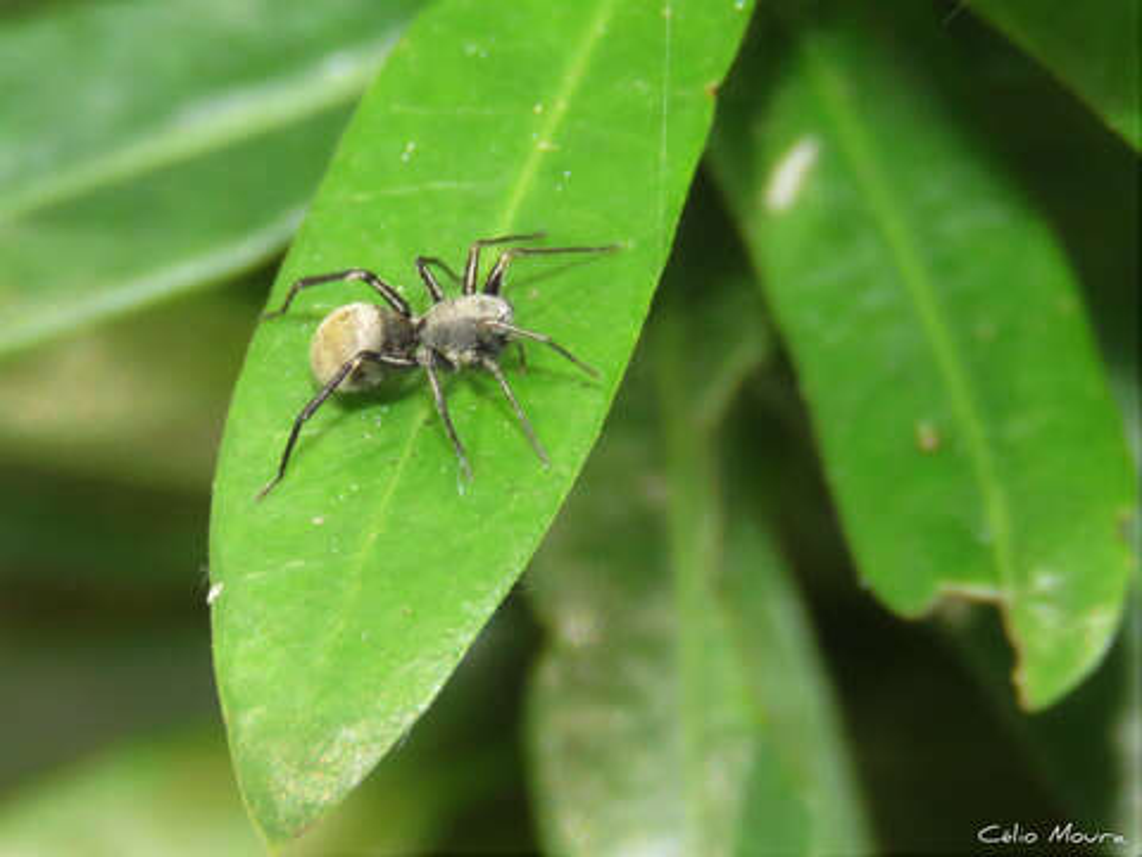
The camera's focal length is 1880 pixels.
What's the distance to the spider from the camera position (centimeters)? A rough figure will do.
8
